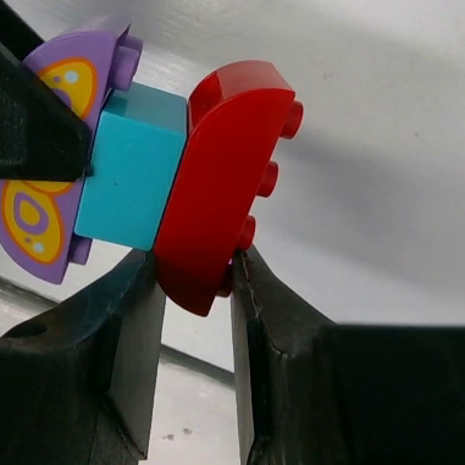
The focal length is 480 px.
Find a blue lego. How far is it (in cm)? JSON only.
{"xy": [142, 126], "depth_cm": 10.6}
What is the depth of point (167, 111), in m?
0.115
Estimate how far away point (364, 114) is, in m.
0.228
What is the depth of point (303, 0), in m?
0.218
